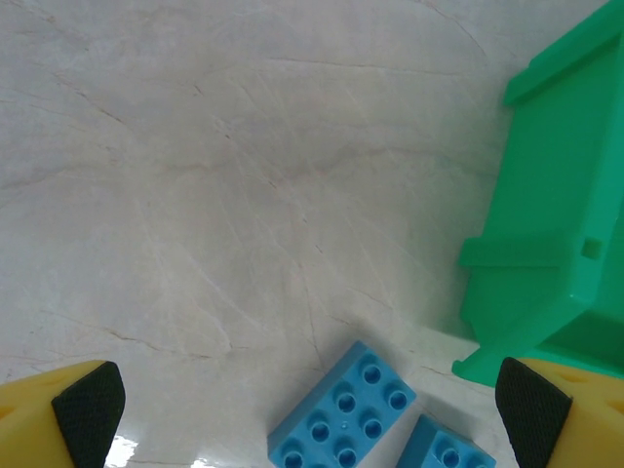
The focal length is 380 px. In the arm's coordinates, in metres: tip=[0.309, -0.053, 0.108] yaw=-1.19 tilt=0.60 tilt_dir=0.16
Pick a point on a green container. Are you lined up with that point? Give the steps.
Green container: pixel (544, 297)
Spot straight below the gripper: (279, 333)
Gap right in the image ≈ 0.082 m
Gap up in the image ≈ 0.018 m
Image right, in the arm's axes = (cos(yaw), sin(yaw)) = (cos(-1.19), sin(-1.19)) = (0.372, -0.928)
Image up, in the arm's axes = (-sin(yaw), cos(yaw)) = (0.928, 0.372)
Move = gap right × image right + gap up × image up = 0.082 × (0.372, -0.928) + 0.018 × (0.928, 0.372) = (0.047, -0.069) m
Goal = tip + move = (0.309, -0.053) + (0.047, -0.069) = (0.356, -0.122) m
Length of the move = √(0.047² + (-0.069)²) = 0.083 m
Lined up (within 0.02 m)? 0.083 ≥ 0.02, so no
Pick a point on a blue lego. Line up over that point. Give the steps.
Blue lego: pixel (361, 399)
Spot straight below the gripper: (279, 333)
Gap right in the image ≈ 0.034 m
Gap up in the image ≈ -0.026 m
Image right, in the arm's axes = (cos(yaw), sin(yaw)) = (cos(-1.19), sin(-1.19)) = (0.372, -0.928)
Image up, in the arm's axes = (-sin(yaw), cos(yaw)) = (0.928, 0.372)
Move = gap right × image right + gap up × image up = 0.034 × (0.372, -0.928) + (-0.026) × (0.928, 0.372) = (-0.011, -0.041) m
Goal = tip + move = (0.309, -0.053) + (-0.011, -0.041) = (0.298, -0.094) m
Length of the move = √((-0.011)² + (-0.041)²) = 0.042 m
Already lined up (within 0.02 m)? 0.042 ≥ 0.02, so no
